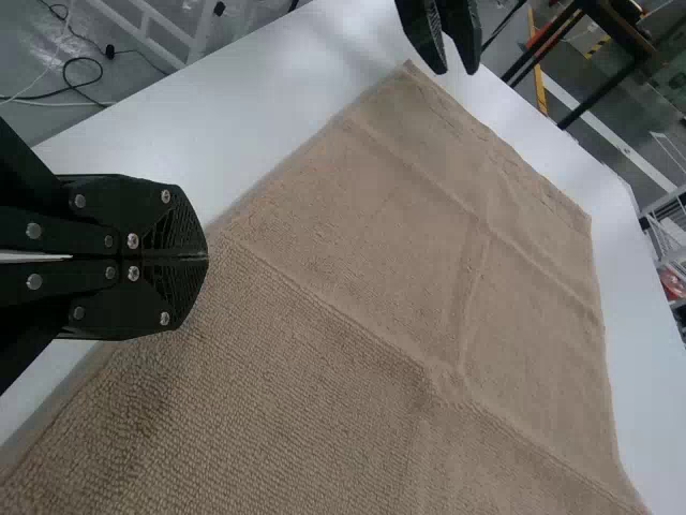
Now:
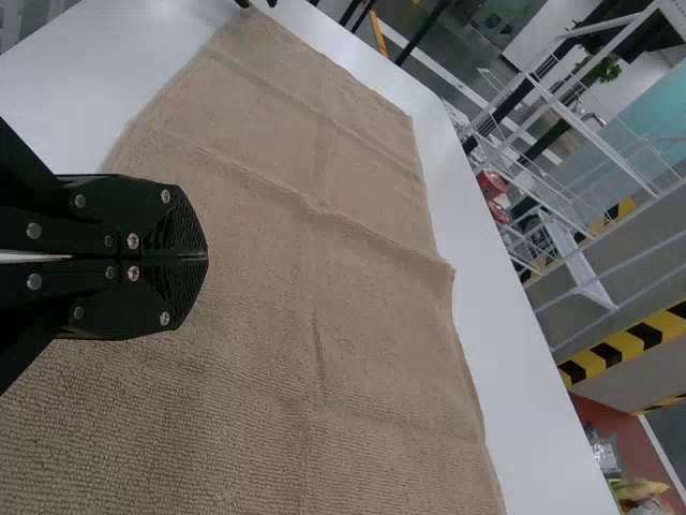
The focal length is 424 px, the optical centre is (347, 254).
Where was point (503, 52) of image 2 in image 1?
[684, 115]
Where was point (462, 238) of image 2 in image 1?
[655, 428]
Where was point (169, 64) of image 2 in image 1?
[287, 139]
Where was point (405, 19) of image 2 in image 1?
[571, 72]
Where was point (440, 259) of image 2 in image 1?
[624, 480]
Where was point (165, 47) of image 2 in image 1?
[289, 115]
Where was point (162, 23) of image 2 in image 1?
[295, 83]
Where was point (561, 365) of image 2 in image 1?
out of view
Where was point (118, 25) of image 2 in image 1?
[238, 86]
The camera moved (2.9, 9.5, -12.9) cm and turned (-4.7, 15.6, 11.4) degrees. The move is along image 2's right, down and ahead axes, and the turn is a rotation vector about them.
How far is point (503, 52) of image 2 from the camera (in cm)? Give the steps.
Match in image 1: (684, 115)
Lens distortion: small
With the camera's turn undone = (684, 115) rotated by (4.7, -15.6, -11.4) degrees = (503, 52)
Disparity in x = 503 - 503 = 0 px, too small to triangulate
Depth ~ 821.0 cm
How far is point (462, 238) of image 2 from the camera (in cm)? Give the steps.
Match in image 1: (655, 428)
Lens distortion: small
With the camera's turn undone = (655, 428) rotated by (4.7, -15.6, -11.4) degrees = (520, 324)
Disparity in y = 324 - 238 = 86 px
Pixels from centre = 324 - 254 = 70 px
Depth = (focal length * move down - pixels from centre * move ahead) / disparity = (424 * 9.5 - 70 * (-12.9)) / 86 = (4028 - (-903)) / 86 = 4931 / 86 = 57.3 cm
